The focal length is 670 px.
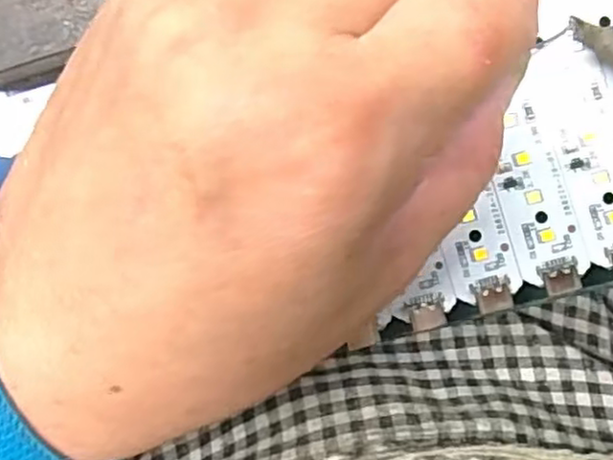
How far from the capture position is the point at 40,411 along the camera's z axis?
125 mm

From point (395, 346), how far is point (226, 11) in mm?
221

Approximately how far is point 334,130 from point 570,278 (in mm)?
97

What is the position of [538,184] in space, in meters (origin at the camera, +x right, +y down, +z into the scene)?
(0.059, -0.011, 0.164)

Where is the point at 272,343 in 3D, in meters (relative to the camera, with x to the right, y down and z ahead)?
(-0.005, 0.018, 0.114)

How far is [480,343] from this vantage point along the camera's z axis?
29.0 cm

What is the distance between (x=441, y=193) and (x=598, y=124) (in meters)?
0.055

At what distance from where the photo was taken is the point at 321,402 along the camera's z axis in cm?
27.0

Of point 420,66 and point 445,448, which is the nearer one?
point 420,66

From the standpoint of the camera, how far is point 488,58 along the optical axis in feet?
0.323

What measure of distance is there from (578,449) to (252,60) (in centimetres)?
22.9

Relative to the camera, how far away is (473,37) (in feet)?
0.321

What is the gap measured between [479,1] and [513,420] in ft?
0.664

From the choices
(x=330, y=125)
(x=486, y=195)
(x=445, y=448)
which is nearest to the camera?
(x=330, y=125)

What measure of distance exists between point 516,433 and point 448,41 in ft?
0.655

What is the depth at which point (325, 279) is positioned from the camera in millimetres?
104

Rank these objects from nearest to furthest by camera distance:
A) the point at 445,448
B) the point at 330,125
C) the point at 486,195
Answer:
1. the point at 330,125
2. the point at 486,195
3. the point at 445,448

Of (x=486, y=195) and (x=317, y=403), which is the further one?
(x=317, y=403)

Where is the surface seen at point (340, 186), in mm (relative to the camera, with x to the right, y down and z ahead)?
(5, -6, 92)

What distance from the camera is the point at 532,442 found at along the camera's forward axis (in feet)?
0.842

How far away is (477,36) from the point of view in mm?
98

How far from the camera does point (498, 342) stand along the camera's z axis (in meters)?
0.287
